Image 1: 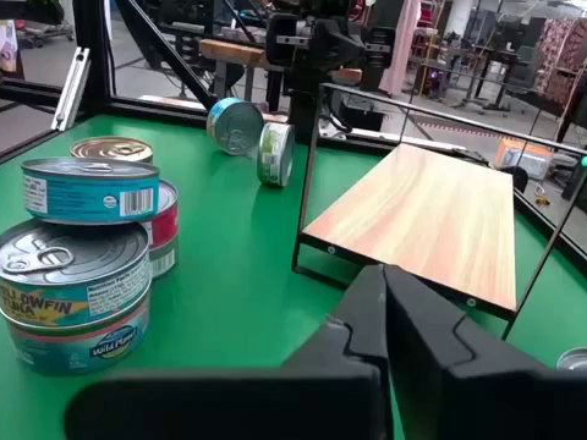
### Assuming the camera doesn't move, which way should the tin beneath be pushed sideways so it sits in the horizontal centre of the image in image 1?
right

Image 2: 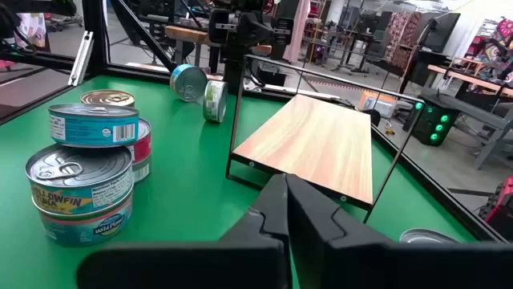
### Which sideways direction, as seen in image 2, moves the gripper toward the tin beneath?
left

